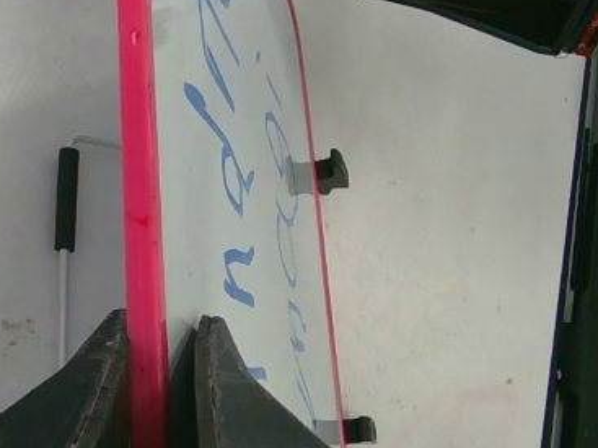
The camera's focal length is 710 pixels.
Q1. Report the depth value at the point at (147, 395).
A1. 11.5 centimetres

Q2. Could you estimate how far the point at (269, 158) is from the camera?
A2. 27.0 centimetres

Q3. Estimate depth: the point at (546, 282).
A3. 54.9 centimetres

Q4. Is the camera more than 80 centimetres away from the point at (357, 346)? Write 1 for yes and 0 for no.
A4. 0

